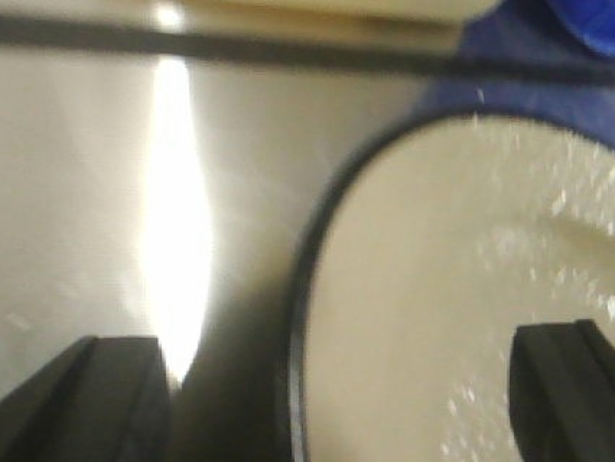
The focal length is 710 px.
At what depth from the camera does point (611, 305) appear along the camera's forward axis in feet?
0.74

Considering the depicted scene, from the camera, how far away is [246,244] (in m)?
0.22

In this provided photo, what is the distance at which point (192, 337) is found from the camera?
197 millimetres

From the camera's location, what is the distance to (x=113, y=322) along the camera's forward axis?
0.625 feet

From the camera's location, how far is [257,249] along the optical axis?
0.731 ft

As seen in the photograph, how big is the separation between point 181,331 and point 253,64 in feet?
0.36

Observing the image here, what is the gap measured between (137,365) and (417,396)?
0.11 meters

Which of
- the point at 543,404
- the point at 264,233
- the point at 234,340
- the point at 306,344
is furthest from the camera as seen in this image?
the point at 264,233

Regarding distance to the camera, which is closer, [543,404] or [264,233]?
[543,404]

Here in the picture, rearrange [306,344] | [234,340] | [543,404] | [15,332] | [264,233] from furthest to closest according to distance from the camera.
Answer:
[264,233] → [234,340] → [15,332] → [306,344] → [543,404]

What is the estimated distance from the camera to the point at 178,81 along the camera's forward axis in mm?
241

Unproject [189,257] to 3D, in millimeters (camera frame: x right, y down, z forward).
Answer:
(-34, 8, 210)

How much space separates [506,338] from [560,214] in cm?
4.2

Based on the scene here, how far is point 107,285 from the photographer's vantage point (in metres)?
0.20

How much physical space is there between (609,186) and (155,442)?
0.17m

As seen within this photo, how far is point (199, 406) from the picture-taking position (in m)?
0.19

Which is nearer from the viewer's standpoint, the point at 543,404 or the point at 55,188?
the point at 543,404

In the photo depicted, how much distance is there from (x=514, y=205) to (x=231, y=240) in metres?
0.09

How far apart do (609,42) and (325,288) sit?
29.6 cm

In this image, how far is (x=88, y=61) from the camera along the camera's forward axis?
0.23 meters

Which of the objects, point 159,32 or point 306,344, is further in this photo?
point 159,32

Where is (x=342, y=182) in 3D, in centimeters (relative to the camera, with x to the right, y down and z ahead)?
(0.9, -1.2, 17.3)

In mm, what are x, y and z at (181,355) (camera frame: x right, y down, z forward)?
(-33, 33, 193)
